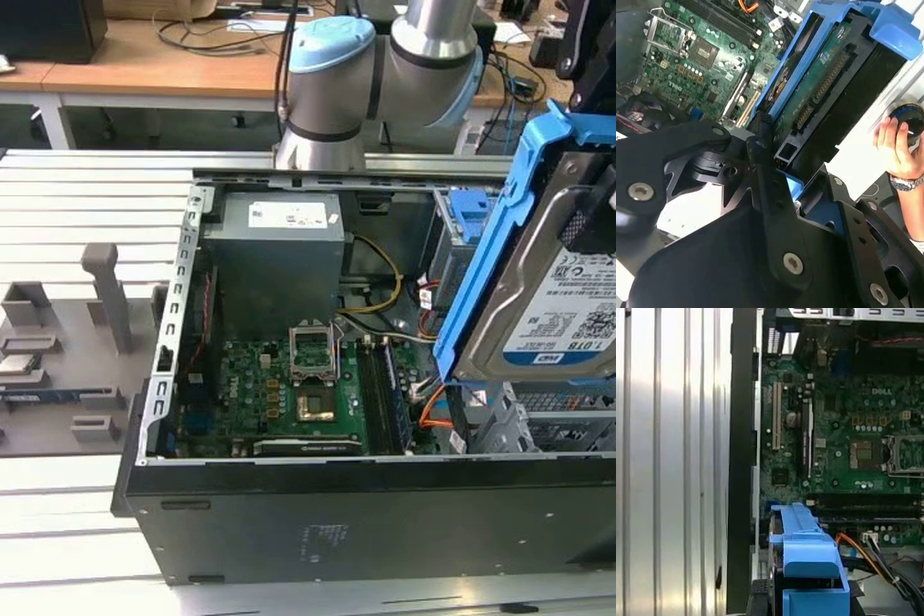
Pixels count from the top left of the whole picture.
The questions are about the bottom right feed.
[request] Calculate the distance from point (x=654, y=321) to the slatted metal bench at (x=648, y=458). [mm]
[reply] 187
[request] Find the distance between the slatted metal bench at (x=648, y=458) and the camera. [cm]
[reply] 50.1
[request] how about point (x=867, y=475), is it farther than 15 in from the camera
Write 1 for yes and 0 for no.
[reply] 1
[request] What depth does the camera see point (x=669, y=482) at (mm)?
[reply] 501
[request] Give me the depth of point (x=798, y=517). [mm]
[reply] 176
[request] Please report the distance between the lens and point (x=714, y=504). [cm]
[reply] 50.2
